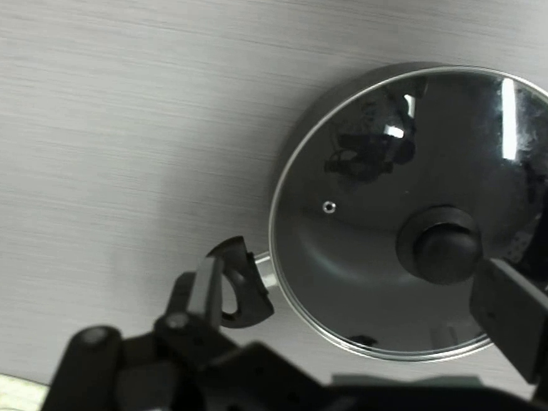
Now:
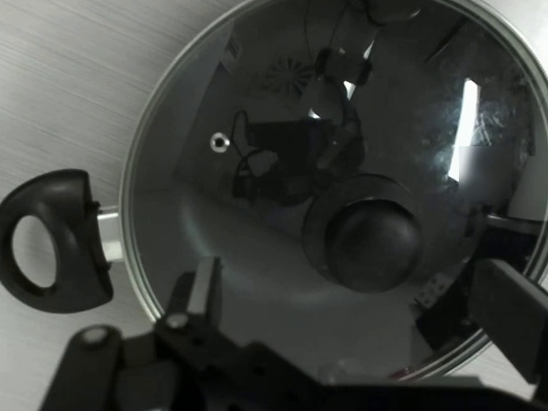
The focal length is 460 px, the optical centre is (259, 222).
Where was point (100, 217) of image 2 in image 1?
[257, 262]
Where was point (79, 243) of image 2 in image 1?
[247, 281]
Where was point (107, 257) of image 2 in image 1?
[266, 286]
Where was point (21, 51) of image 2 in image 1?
[169, 153]
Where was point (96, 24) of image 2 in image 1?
[215, 122]
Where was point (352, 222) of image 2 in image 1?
[429, 242]
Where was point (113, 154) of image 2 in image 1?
[243, 206]
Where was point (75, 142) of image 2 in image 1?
[216, 204]
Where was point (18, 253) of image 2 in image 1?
hidden
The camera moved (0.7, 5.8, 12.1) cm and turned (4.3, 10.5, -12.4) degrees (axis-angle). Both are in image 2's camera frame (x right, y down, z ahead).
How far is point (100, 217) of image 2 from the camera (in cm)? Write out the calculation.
In image 1: (257, 262)
Lens distortion: small
Without the rotation = (257, 262) rotated by (-4.3, -10.5, 12.4) degrees = (159, 287)
Parallax in y = 287 − 217 = 70 px
Pixels from centre = 287 − 222 = 65 px
Depth = (focal length × move down − pixels from centre × move ahead) ÷ parallax = (460 × 5.8 − 65 × 12.1) ÷ 70 = (2668 − 786.5) ÷ 70 = 1881.5 ÷ 70 = 26.9 cm
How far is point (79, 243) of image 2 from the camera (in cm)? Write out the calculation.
In image 1: (247, 281)
Lens distortion: small
Without the rotation = (247, 281) rotated by (-4.3, -10.5, 12.4) degrees = (144, 305)
Parallax in x = 144 − 79 = 65 px
Pixels from centre = 144 − 259 = -115 px
Depth = (focal length × move right − pixels from centre × move ahead) ÷ parallax = (460 × 0.7 − (-115) × 12.1) ÷ 65 = (322 − (-1391.5)) ÷ 65 = 1713.5 ÷ 65 = 26.4 cm
